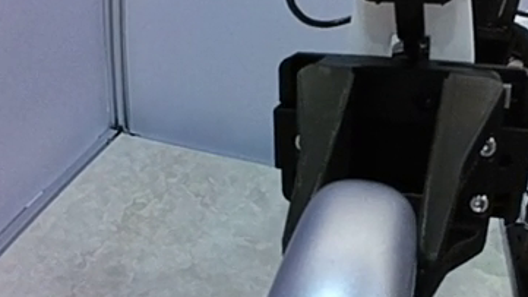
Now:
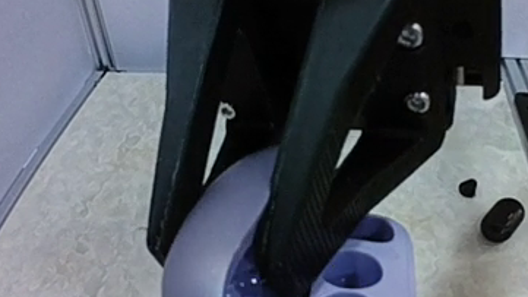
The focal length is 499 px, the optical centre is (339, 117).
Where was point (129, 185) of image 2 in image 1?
[130, 248]
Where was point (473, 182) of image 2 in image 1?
out of view
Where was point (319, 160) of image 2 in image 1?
moved
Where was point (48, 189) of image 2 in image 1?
[50, 234]
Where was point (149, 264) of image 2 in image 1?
out of view
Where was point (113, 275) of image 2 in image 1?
out of view
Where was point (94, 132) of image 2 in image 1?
[102, 189]
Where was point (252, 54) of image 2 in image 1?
moved
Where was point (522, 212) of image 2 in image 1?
out of view
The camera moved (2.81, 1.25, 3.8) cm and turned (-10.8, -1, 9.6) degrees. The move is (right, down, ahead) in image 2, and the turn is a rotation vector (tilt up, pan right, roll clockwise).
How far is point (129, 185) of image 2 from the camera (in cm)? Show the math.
Same point in image 1: (130, 248)
Lens distortion: too large to triangulate
Depth ≈ 62.1 cm
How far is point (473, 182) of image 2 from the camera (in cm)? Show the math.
Same point in image 1: out of view, so can't triangulate
Depth ≈ 61.1 cm
